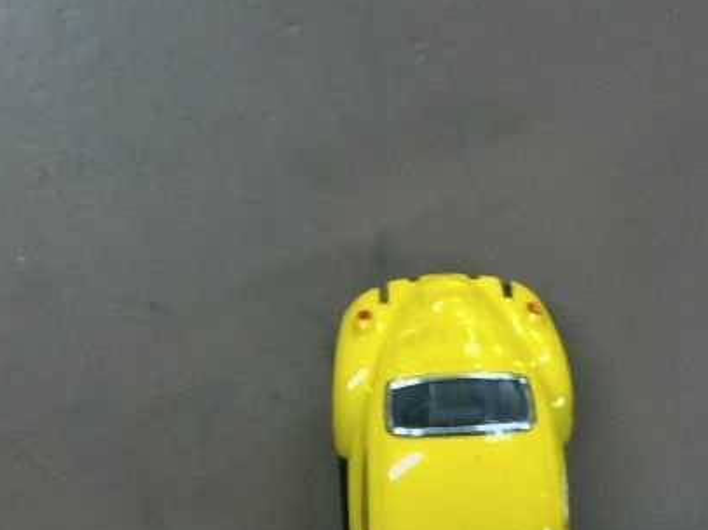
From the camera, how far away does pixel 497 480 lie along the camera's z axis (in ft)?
0.45

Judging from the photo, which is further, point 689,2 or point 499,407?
point 689,2

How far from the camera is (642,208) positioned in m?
0.17

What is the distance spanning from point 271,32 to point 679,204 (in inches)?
3.64

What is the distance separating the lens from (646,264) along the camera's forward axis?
0.554 feet

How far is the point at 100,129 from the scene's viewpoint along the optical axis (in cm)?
17.2

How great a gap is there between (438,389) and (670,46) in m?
0.09

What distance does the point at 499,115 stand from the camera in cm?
16.8

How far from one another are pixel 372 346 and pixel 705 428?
78 millimetres

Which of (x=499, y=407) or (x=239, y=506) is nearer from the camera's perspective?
(x=499, y=407)

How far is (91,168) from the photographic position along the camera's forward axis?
0.17 meters

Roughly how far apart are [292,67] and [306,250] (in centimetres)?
3.8

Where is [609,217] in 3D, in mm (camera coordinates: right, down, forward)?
(54, -10, 168)

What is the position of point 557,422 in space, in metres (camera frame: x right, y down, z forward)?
(0.039, 0.030, 0.152)

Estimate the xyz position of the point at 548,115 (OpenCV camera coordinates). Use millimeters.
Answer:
(41, -31, 167)

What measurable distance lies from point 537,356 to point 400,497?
0.128ft

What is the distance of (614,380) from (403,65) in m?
0.08

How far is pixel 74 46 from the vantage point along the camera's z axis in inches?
6.72

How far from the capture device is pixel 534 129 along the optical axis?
167 mm

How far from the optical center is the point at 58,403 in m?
0.18

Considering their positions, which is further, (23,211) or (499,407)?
(23,211)
